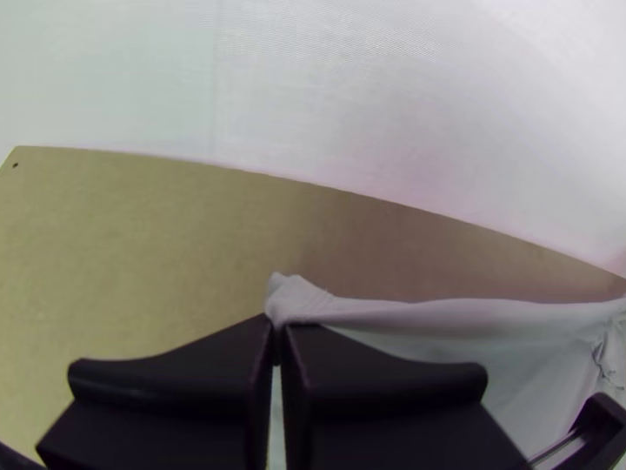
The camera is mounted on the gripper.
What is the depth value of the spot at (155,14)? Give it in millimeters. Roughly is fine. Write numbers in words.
one hundred thirty millimetres

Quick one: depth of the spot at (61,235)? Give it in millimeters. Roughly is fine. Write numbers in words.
one hundred fifty-eight millimetres

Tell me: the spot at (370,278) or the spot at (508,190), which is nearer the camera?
the spot at (370,278)

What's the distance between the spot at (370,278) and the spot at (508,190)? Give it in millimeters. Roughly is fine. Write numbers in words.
one hundred eighty-seven millimetres

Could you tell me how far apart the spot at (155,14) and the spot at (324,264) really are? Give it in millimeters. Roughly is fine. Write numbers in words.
two hundred three millimetres

